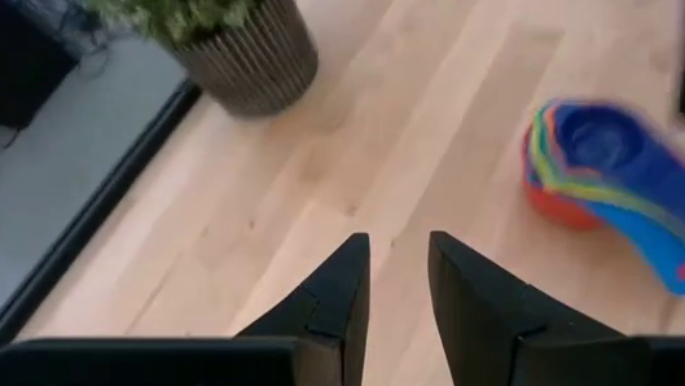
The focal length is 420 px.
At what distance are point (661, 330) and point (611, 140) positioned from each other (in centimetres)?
12.7

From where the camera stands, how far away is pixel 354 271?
83 mm

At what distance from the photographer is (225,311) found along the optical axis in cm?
36.2

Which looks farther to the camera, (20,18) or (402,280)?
(20,18)

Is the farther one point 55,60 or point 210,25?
point 55,60

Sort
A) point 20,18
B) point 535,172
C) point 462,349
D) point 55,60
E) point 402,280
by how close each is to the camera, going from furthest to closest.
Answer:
1. point 55,60
2. point 20,18
3. point 402,280
4. point 535,172
5. point 462,349

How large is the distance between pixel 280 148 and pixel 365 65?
0.126m

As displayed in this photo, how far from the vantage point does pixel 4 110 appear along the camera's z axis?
1846 millimetres

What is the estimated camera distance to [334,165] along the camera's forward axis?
39.6 cm

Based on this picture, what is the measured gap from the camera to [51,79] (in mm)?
1968

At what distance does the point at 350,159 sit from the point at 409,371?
18.8cm

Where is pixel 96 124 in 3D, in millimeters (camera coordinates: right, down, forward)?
(-1032, -286, 1793)

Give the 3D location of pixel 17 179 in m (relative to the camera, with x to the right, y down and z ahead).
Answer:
(-1.352, -0.057, 1.793)

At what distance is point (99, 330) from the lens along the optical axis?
39.1cm

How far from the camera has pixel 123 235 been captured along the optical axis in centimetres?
43.4

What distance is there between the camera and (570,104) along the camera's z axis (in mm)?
274

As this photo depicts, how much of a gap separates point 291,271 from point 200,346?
1.081 ft

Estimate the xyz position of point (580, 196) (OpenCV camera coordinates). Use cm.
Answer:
(14.9, 0.2, 25.5)

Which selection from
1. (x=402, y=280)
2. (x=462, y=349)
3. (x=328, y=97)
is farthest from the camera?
(x=328, y=97)

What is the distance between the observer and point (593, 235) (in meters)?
0.298

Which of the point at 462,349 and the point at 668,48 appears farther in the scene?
the point at 668,48

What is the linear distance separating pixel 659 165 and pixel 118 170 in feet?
1.618

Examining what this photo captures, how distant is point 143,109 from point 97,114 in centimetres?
24.7
